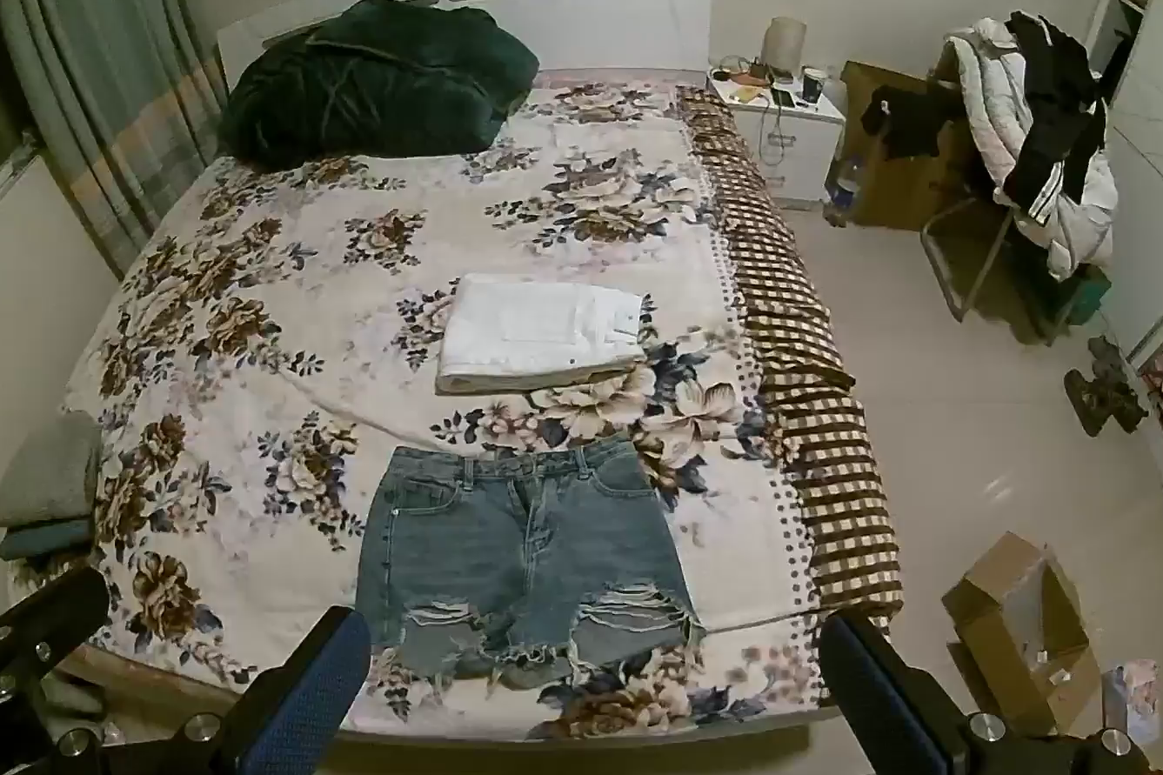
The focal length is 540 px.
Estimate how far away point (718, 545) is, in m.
0.71
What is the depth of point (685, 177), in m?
1.14
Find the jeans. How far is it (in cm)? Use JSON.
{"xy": [523, 571], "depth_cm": 70.2}
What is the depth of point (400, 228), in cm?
106.3
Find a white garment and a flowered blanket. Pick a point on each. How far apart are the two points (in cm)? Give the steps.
White garment: at (513, 335), depth ≈ 85.9 cm
Flowered blanket: at (257, 370), depth ≈ 87.2 cm
Difference in the image plane ≈ 50.8 cm
Depth difference = 87.2 − 85.9 = 1.3 cm
Total distance = √(difference in the image plane² + depth difference²) = √(50.8² + 1.3²) = 50.8 cm
